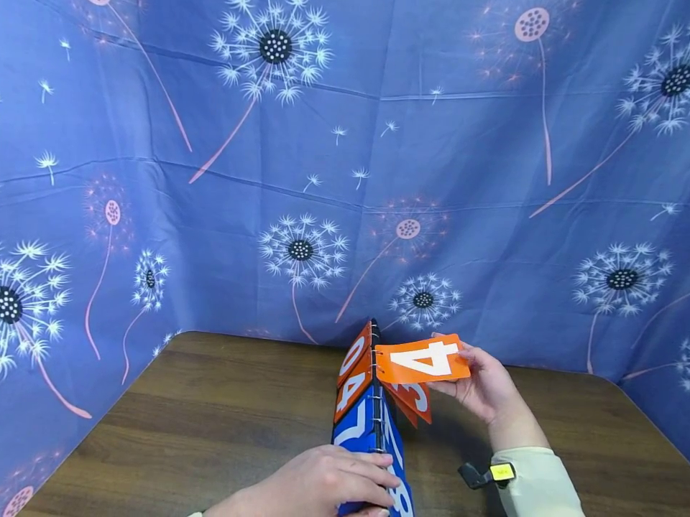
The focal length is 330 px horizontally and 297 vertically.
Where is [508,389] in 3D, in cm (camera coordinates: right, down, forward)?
(22.2, 19.9, 47.6)

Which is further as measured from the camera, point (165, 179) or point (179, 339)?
point (179, 339)

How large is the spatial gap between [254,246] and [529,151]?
521 mm

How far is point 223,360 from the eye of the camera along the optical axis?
0.727 m

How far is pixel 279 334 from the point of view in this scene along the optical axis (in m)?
0.786

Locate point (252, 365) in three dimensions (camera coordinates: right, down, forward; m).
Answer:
(-0.207, 0.263, 0.727)

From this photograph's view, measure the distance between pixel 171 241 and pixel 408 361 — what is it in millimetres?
536

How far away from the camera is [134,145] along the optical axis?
1.862 ft

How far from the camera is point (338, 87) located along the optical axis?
0.534 meters

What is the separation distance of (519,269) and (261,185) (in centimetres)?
53.5

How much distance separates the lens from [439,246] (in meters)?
0.648

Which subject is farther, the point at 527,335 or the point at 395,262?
the point at 527,335

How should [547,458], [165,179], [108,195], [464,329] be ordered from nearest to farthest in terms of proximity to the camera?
[547,458] < [108,195] < [165,179] < [464,329]

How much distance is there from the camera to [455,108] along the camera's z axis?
0.537 meters

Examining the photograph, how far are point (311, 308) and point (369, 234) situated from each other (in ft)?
0.739

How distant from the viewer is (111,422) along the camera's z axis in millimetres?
559

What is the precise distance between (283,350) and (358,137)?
0.557m

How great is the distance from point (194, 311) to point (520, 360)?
30.42 inches

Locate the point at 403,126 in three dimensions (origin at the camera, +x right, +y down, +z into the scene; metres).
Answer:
(0.093, -0.237, 0.549)

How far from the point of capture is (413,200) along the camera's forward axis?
598mm

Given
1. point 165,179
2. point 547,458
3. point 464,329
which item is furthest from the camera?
point 464,329

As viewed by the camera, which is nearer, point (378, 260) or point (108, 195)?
point (108, 195)

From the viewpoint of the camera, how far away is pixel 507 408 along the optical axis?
1.545 feet
